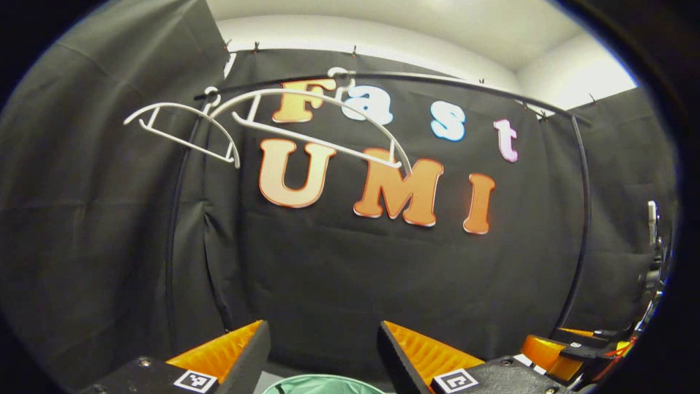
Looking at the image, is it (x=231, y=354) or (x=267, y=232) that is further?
(x=267, y=232)

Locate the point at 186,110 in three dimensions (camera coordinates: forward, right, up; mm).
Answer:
(683, -612, 399)

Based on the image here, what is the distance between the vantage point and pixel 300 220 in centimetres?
95.0

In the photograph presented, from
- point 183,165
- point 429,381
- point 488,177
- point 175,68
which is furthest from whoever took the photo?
point 488,177

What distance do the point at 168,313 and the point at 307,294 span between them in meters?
0.627

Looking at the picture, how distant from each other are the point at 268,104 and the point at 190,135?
1.949ft

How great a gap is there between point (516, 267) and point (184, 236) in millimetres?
1405

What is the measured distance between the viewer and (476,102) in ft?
3.406

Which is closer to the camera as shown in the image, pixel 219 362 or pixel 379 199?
pixel 219 362

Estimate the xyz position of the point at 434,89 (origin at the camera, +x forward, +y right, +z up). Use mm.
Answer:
(1020, 441, 620)

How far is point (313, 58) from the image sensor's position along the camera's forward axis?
39.39 inches

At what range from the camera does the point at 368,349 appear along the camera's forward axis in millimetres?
877

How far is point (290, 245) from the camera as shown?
36.96 inches

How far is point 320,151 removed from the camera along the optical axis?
96.6 centimetres

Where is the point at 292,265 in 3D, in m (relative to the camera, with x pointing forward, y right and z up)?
(0.929, -0.242, -0.328)

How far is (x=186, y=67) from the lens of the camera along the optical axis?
0.592 meters

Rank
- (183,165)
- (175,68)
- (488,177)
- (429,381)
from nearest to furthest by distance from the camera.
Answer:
(429,381) < (183,165) < (175,68) < (488,177)

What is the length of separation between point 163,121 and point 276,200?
1.937ft

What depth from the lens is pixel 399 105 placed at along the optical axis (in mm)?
989

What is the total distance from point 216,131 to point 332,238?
77.3 cm

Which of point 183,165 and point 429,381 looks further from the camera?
point 183,165

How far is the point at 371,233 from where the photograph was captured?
3.100ft

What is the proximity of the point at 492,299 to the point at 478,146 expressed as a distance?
769 mm
